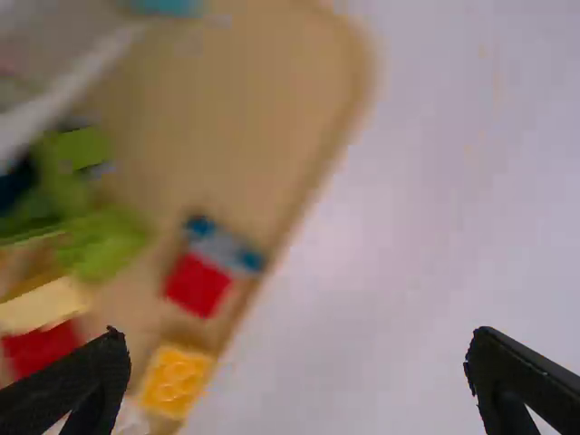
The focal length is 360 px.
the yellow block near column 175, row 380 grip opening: 4.0 centimeters
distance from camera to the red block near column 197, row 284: 21.0 centimeters
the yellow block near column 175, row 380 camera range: 23.3 centimeters
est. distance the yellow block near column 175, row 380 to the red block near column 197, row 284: 7.5 centimeters
